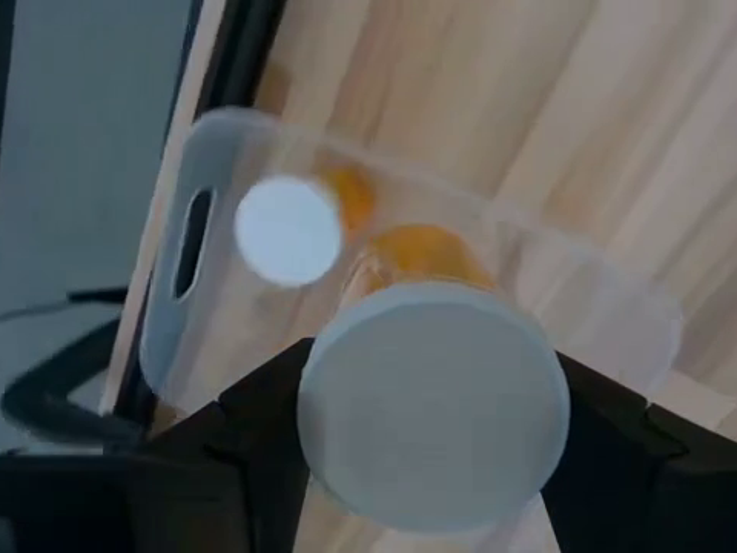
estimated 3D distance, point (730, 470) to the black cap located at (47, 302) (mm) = black cap not visible
white cap pixel = (436, 407)
range point (332, 455) to point (46, 392) (mm) = 336
